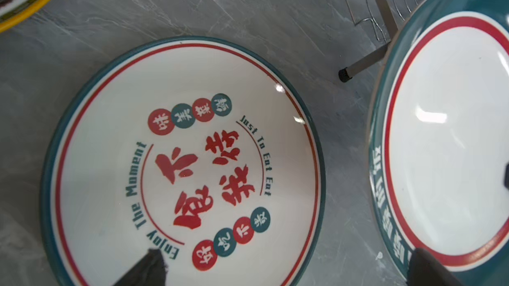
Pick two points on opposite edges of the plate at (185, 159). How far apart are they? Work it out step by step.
Real size ≈ 19.0 cm
Opposite edges: (59, 123), (309, 259)
Size in the image = √((309 − 59)² + (259 − 123)²) = 285 px
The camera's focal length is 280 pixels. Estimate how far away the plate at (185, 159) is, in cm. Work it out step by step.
Depth = focal length × real size ÷ size in the image = 280 × 19.0 ÷ 285 = 18.7 cm
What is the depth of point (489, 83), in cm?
19.3
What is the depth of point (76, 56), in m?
0.19
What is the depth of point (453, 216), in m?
0.18
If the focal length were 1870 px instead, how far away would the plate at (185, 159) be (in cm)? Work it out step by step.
Depth = focal length × real size ÷ size in the image = 1870 × 19.0 ÷ 285 = 124.7 cm
